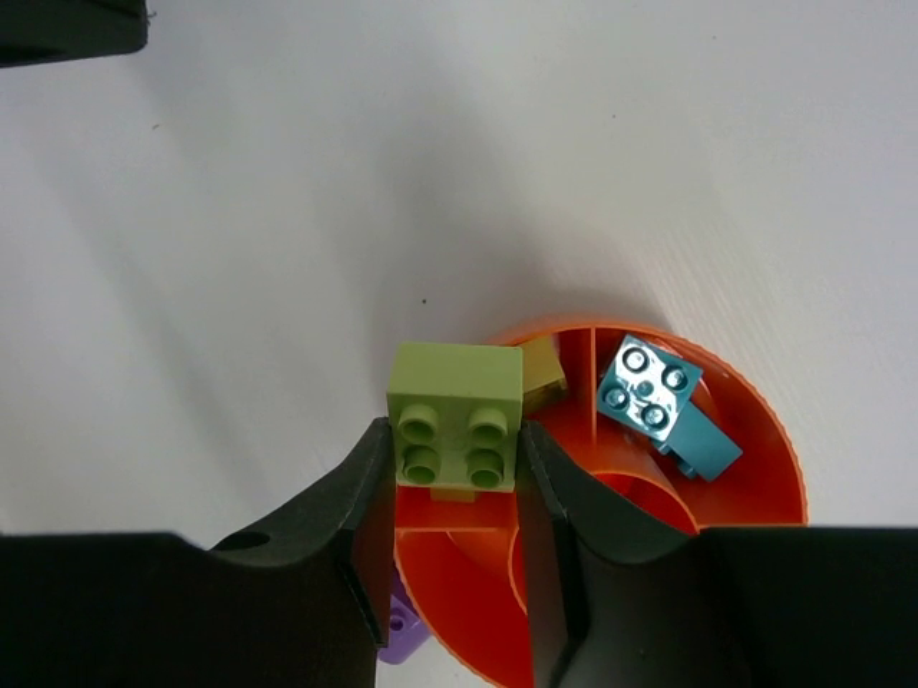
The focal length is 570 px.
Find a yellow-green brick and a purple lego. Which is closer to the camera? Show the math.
Yellow-green brick: at (453, 394), depth ~ 13.1 cm
Purple lego: at (409, 631), depth ~ 27.5 cm
Comparison: 13.1 < 27.5
Answer: yellow-green brick
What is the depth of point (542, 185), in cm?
27.7
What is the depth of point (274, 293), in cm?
29.4
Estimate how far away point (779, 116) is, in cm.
26.5
